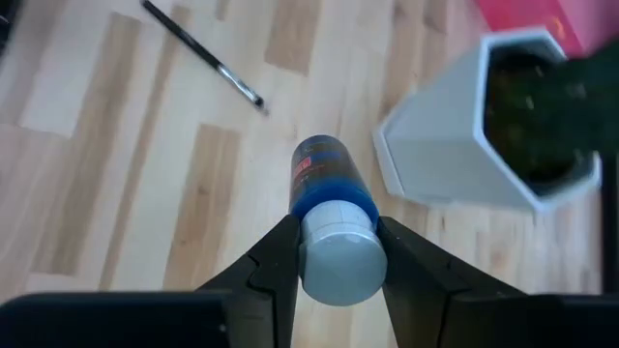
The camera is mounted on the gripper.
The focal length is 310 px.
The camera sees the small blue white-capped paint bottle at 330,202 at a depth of 10.4 cm.
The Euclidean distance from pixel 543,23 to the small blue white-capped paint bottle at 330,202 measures 55.2 cm.
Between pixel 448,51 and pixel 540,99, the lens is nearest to pixel 540,99.
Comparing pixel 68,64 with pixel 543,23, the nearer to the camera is pixel 68,64.
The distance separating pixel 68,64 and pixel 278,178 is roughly 19.1 cm.
